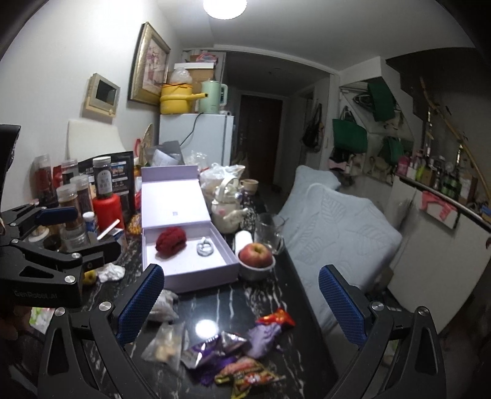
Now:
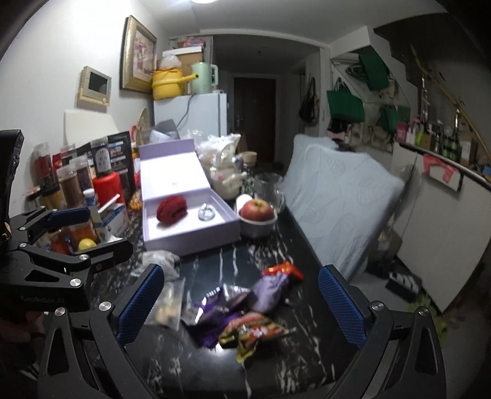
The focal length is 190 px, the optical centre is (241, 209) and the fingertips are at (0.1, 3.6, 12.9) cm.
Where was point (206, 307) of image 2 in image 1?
[204, 352]
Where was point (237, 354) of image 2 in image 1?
[232, 394]
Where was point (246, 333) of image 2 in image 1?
[241, 379]
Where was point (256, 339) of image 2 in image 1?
[249, 384]
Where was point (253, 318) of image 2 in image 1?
[247, 364]
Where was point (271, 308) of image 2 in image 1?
[263, 355]
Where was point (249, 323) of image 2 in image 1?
[244, 371]
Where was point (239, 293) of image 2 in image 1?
[235, 341]
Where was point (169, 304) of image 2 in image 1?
[169, 346]
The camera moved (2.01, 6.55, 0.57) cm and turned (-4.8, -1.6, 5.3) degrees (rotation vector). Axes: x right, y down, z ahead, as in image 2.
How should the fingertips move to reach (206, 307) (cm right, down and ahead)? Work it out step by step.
In image 1: (204, 352)
Lens distortion: too large to triangulate
Estimated depth ≈ 23.8 cm
Right of the camera ≈ -5.0 cm
Down from the camera ≈ 13.9 cm
Offset = (right, down, depth) - fingertips = (-5.0, 13.9, 23.8) - (0.1, 3.6, 12.9) = (-5.1, 10.3, 10.9) cm
Between the fingers? no
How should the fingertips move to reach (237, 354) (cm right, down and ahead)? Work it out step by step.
In image 1: (232, 394)
Lens distortion: too large to triangulate
Estimated depth ≈ 18.1 cm
Right of the camera ≈ -0.5 cm
Down from the camera ≈ 17.6 cm
Offset = (right, down, depth) - fingertips = (-0.5, 17.6, 18.1) - (0.1, 3.6, 12.9) = (-0.6, 14.0, 5.2) cm
Between the fingers? no
